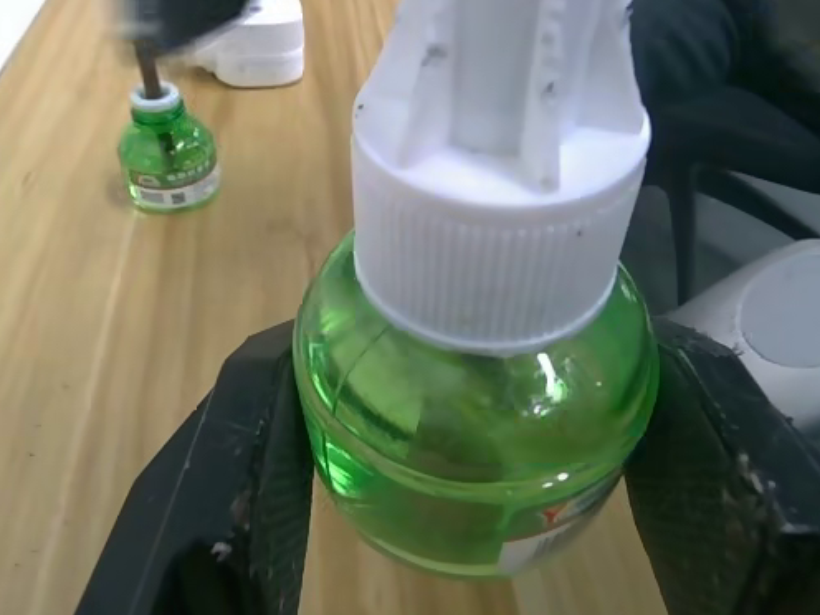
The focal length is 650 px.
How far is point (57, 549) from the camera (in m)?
0.18
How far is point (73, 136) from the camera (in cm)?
31.7
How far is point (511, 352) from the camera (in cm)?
6.2
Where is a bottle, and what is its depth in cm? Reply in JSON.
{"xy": [167, 154], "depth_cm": 27.2}
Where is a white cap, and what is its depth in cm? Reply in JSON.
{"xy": [501, 129], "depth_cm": 5.6}
